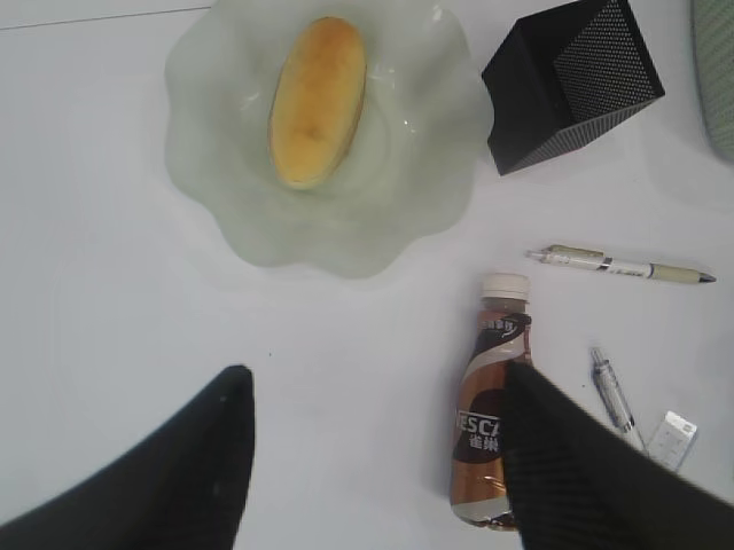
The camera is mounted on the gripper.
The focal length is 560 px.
[request] Sliding the white cap located at (500, 285) straight sideways out of the frame, which way is the longer trip, right or left?
[reply] left
[request] From the camera's perspective, if the gripper moves sideways to knock the white cap located at (500, 285) aside, is the gripper side farthest from the white cap located at (500, 285) its right or left?
[reply] left
